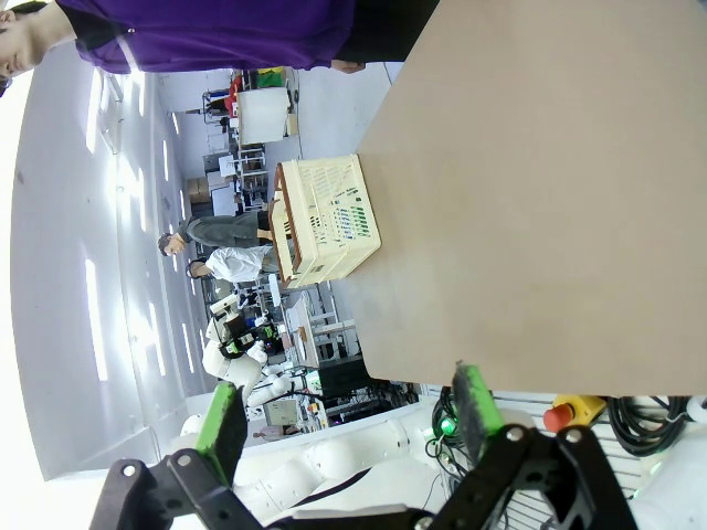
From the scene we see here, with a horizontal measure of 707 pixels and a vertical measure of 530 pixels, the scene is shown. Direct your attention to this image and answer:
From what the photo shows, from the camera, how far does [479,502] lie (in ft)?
0.250

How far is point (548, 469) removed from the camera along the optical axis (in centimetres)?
9.1

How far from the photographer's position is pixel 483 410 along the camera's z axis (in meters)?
0.114

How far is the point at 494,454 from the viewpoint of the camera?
0.090 metres

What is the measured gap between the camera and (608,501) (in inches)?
2.62

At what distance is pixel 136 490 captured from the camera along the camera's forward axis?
8.3cm

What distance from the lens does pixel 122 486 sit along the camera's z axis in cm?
8.2

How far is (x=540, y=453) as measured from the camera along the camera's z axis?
93 millimetres

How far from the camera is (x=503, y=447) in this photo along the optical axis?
0.299 ft
